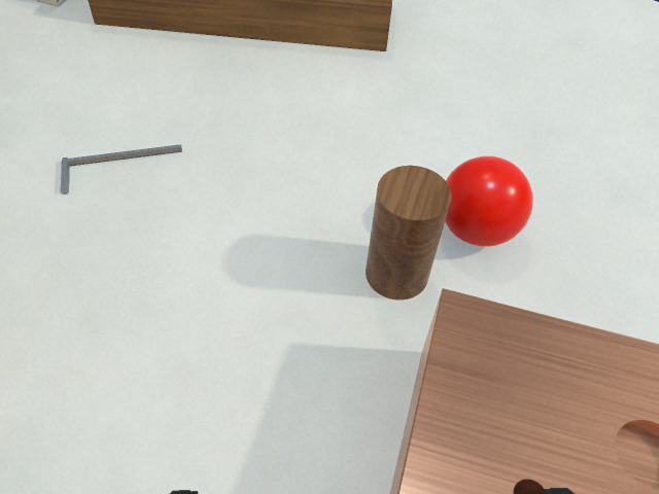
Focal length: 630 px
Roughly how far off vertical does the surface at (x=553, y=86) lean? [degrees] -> around 90°
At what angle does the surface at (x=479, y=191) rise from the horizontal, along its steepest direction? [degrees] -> around 37°
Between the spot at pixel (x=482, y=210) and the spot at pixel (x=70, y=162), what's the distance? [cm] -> around 19.7 cm
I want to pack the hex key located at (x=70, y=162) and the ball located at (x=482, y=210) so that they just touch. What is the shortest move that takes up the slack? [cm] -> around 13.1 cm
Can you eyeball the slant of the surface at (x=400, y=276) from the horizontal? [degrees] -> around 90°
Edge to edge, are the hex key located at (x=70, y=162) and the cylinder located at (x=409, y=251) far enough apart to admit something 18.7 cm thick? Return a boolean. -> false
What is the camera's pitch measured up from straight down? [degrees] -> around 38°
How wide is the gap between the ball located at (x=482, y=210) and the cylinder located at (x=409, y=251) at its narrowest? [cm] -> around 1.3 cm
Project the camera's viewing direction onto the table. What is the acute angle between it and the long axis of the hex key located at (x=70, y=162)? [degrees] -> around 74°
